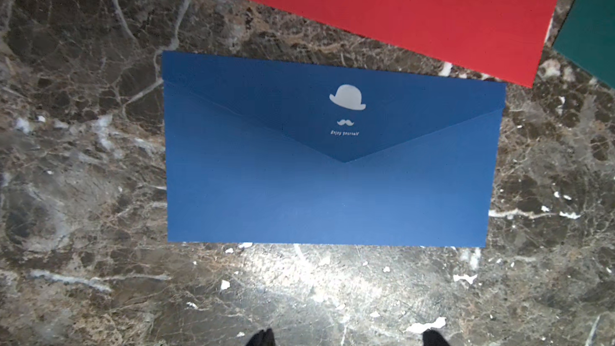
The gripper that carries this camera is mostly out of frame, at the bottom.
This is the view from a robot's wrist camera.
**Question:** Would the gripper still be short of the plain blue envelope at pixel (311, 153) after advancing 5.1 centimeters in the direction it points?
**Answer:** yes

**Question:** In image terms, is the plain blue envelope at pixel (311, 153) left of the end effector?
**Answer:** yes

